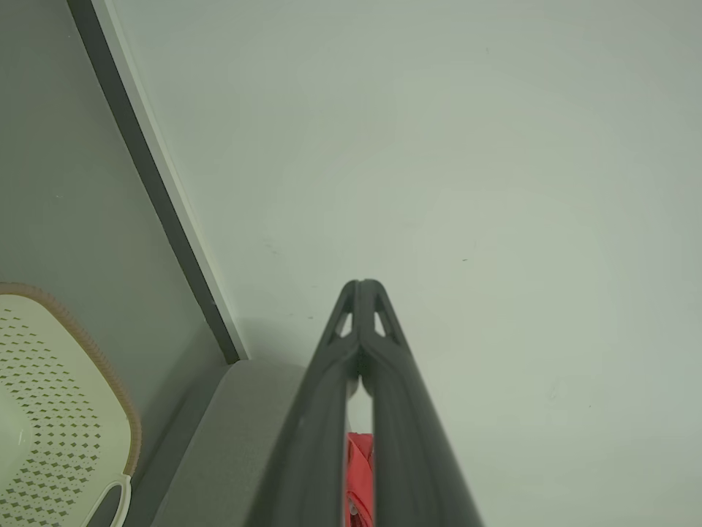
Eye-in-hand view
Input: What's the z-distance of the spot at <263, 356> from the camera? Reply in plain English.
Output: The depth of the spot at <263, 356> is 82.2 centimeters.
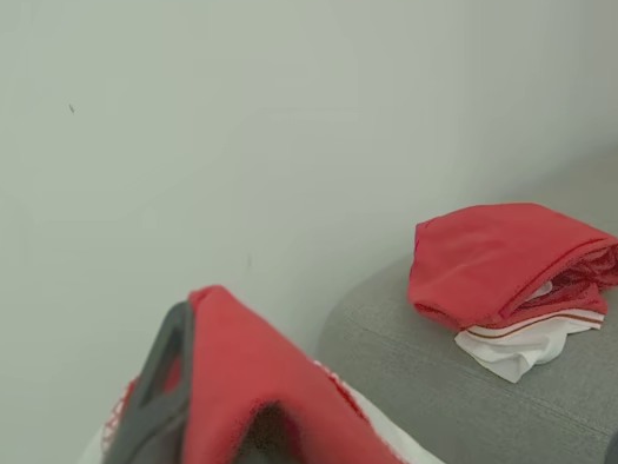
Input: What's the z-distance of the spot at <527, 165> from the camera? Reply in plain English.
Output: The depth of the spot at <527, 165> is 117.6 centimeters.
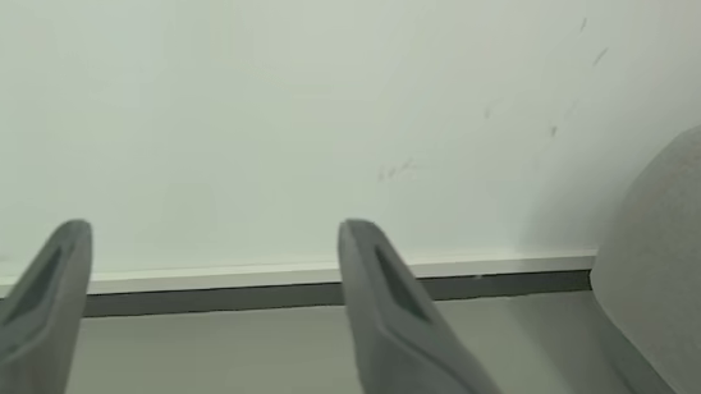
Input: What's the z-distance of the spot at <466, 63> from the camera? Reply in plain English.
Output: The depth of the spot at <466, 63> is 73.5 centimeters.
